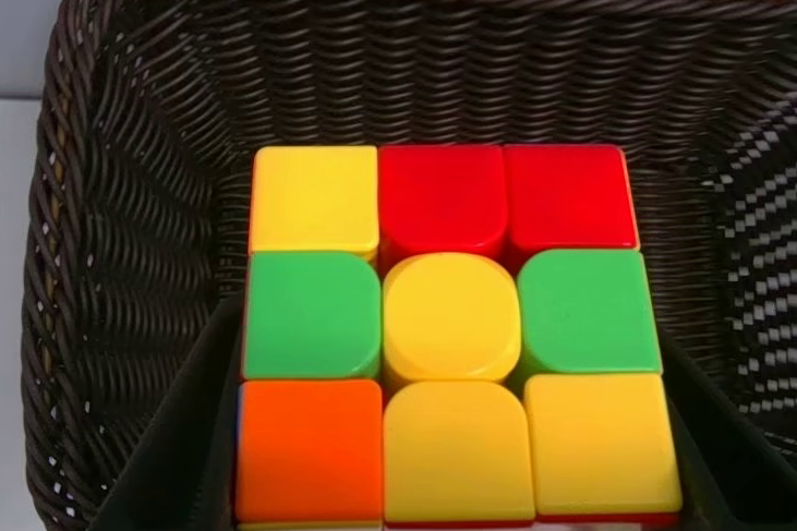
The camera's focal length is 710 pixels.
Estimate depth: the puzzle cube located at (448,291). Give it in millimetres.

~101 mm

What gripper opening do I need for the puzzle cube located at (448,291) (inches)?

~0.8 in

